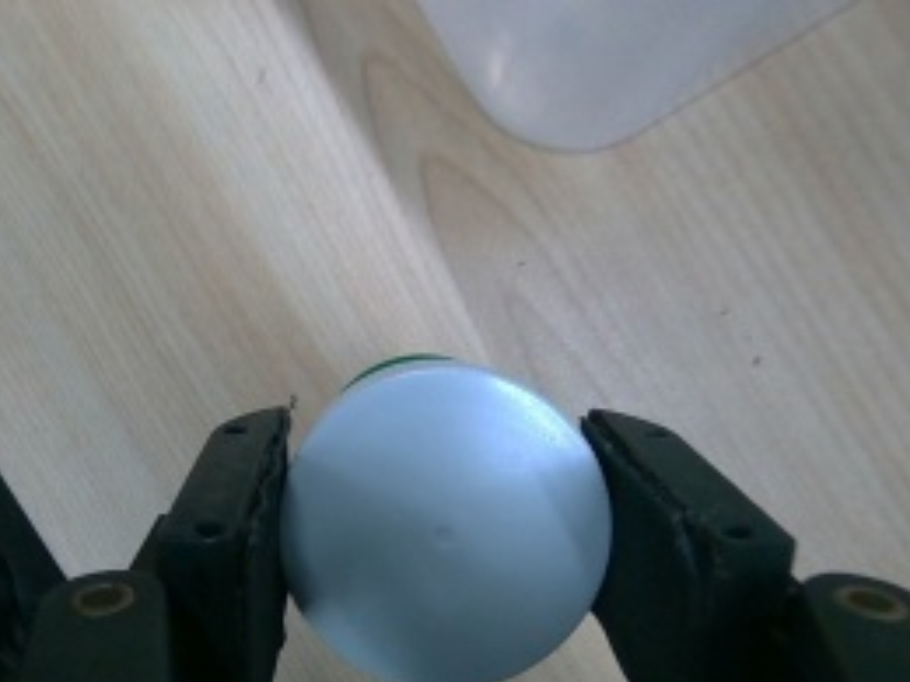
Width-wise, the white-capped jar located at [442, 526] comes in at 4 centimeters.
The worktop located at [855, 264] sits 18 centimeters from the camera.
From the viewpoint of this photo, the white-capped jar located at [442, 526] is 9 centimeters away.
